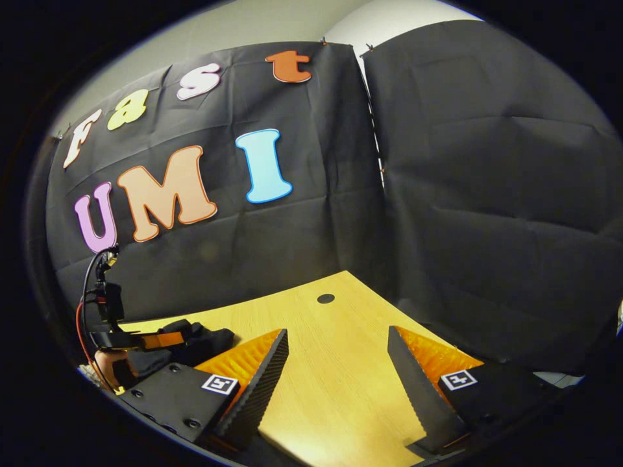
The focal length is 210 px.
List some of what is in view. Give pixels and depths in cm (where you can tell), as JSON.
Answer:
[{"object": "bunched garment", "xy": [209, 341], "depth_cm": 43.0}, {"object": "cable", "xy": [85, 285]}]

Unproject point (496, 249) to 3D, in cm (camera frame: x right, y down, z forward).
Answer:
(59.1, 3.9, 49.9)

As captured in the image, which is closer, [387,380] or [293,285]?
[387,380]

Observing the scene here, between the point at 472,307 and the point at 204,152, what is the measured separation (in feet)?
3.883

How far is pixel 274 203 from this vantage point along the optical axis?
73.6 cm

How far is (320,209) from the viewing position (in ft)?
2.544

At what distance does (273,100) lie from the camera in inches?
26.56

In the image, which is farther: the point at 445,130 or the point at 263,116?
the point at 263,116

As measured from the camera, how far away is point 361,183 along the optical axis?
32.12 inches

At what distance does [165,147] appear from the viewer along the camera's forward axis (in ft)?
1.954

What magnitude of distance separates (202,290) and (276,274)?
295 millimetres

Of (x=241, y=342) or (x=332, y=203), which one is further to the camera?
(x=332, y=203)

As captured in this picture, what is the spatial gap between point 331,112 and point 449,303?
1000 millimetres

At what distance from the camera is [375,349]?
1.126 feet

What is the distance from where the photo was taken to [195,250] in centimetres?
67.8

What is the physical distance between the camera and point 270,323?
1.707ft

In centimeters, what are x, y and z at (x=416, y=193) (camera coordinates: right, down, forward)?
(40.8, -18.8, 75.7)

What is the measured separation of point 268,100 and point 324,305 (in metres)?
0.851
